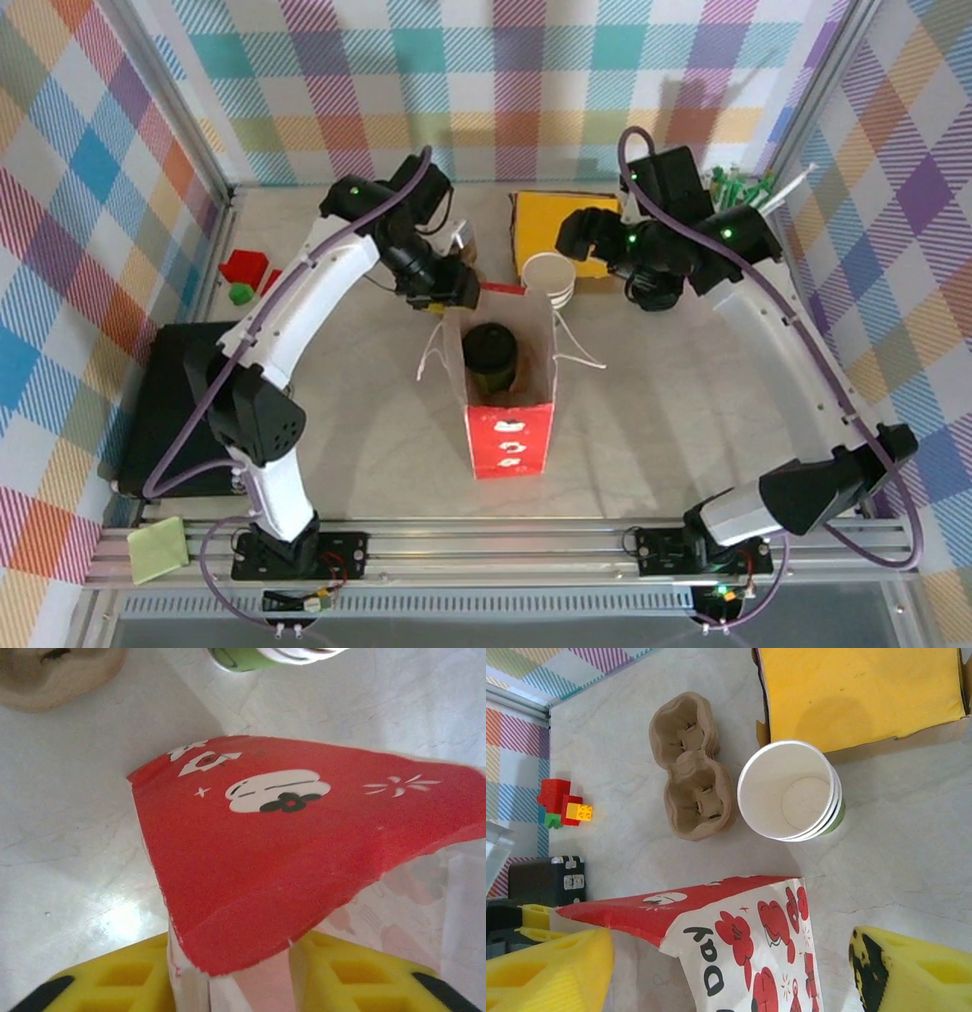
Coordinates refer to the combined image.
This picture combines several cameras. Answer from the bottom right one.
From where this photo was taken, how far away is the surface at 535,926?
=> Approximately 232 mm.
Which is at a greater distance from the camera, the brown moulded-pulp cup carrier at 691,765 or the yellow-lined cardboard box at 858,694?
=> The brown moulded-pulp cup carrier.
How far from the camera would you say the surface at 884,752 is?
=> Approximately 343 mm.
